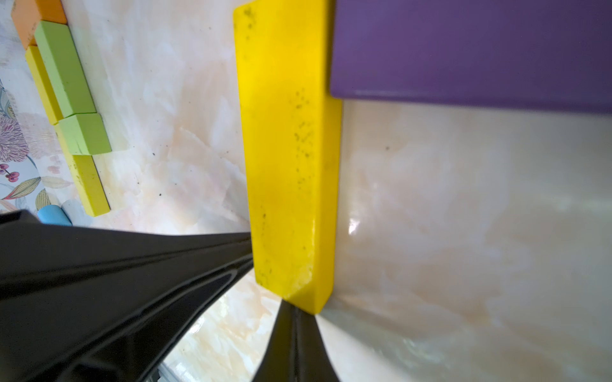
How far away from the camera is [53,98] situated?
19.5 centimetres

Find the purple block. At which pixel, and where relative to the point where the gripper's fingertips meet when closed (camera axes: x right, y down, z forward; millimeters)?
(463, 50), offset (28, -72, -58)

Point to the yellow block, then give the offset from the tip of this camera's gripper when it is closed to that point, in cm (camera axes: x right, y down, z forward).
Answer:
(285, 159), offset (-0.5, -5.8, -3.2)

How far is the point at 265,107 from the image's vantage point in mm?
62

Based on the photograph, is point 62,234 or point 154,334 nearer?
point 62,234

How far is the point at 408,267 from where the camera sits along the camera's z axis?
2.65 inches

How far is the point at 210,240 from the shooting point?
8.2cm

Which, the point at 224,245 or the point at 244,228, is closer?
the point at 224,245

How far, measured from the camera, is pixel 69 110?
16.9 centimetres

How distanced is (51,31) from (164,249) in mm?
202

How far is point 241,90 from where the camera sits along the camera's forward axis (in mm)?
65

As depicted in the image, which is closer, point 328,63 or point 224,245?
point 328,63

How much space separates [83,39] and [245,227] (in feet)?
0.596

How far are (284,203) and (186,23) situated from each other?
0.087 m

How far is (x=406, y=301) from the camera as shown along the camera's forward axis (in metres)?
0.071

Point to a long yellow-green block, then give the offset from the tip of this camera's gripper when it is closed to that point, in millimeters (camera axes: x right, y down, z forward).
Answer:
[86,185], offset (-213, -50, 117)

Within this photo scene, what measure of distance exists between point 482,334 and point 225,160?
109 millimetres

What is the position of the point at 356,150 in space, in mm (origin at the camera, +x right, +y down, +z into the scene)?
(18, -10, 67)

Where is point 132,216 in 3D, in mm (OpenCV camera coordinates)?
(-152, 27, 194)

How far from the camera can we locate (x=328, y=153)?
2.42 inches
